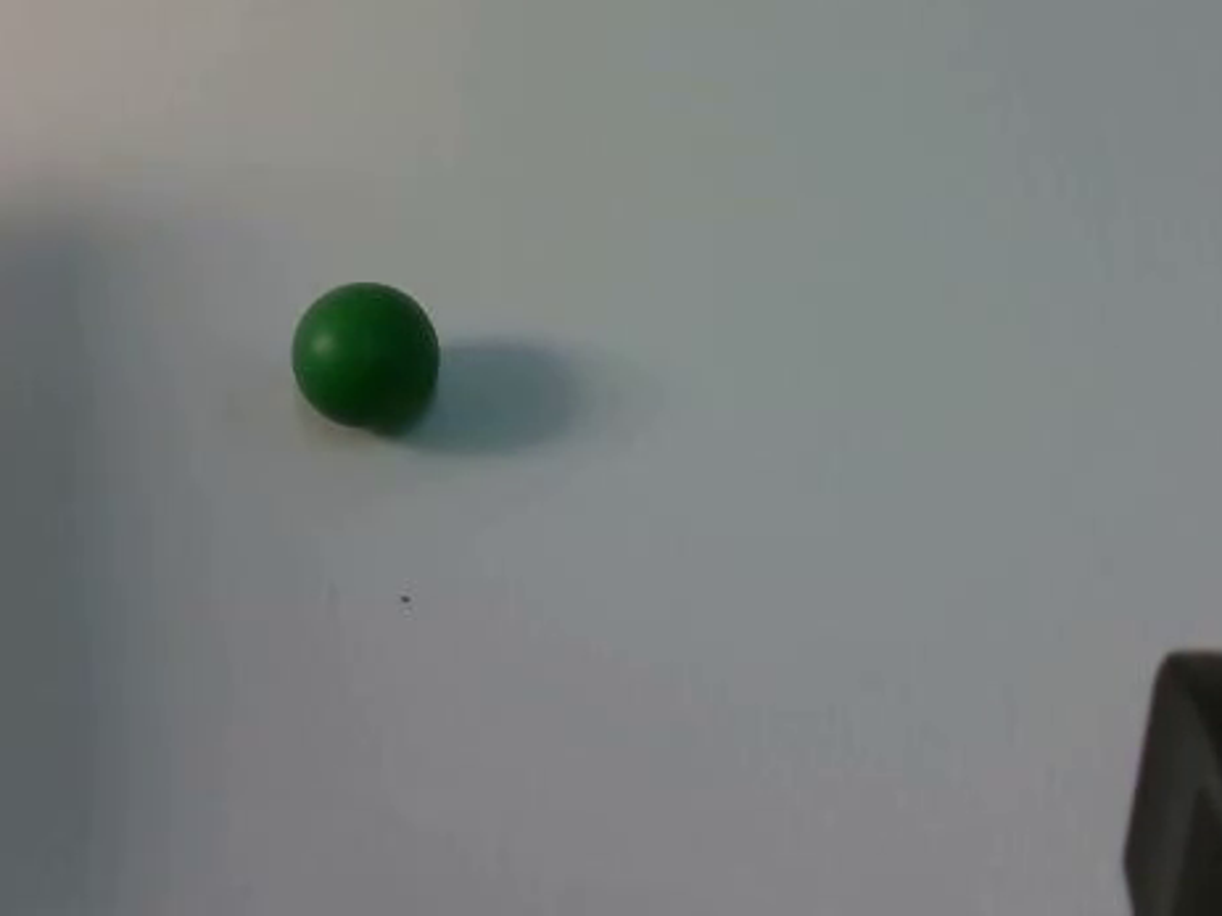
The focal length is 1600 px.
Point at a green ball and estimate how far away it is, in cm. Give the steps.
Location: (365, 347)
Endpoints: (293, 341), (435, 369)
Apparent span = √((435 − 293)² + (369 − 341)²) = 145 px
True span ≈ 4.1 cm
Depth = focal length × true span / apparent span = 1600 × 4.1 / 145 = 45.2 cm
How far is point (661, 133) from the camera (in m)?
0.565
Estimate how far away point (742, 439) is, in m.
0.475
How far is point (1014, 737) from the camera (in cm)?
41.0
